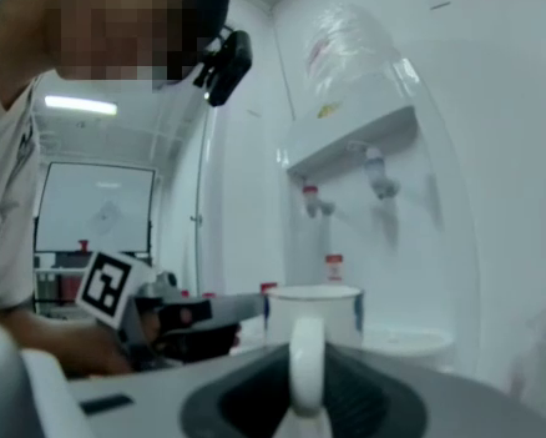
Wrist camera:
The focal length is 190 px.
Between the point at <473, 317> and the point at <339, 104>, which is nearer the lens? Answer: The point at <473, 317>
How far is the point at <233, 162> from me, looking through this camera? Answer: 879 mm
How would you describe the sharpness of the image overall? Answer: Somewhat soft and blurry
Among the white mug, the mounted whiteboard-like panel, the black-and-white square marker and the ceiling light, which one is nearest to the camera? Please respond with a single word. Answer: Mug
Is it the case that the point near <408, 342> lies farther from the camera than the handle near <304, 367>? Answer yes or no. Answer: Yes
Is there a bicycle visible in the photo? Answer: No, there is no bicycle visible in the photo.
